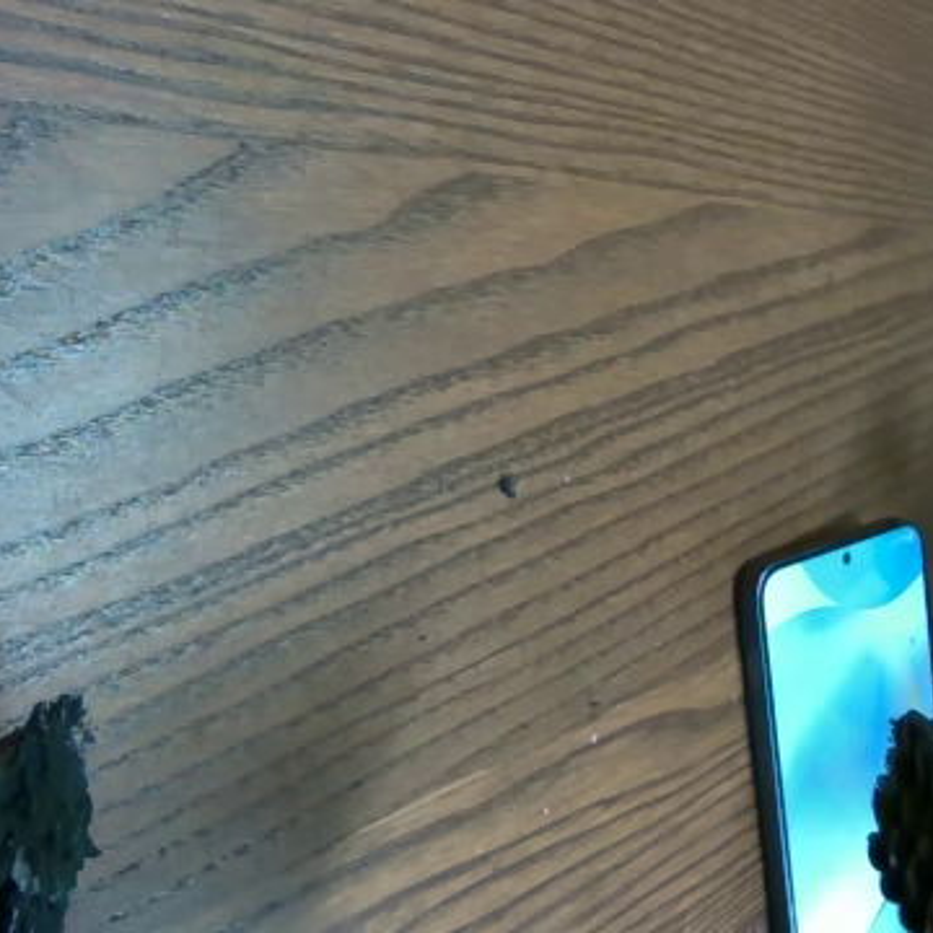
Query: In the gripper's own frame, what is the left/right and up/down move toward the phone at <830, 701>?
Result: Right by 9.5 centimeters, down by 9.1 centimeters.
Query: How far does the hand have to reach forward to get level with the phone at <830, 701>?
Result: Around 11.3 centimeters.
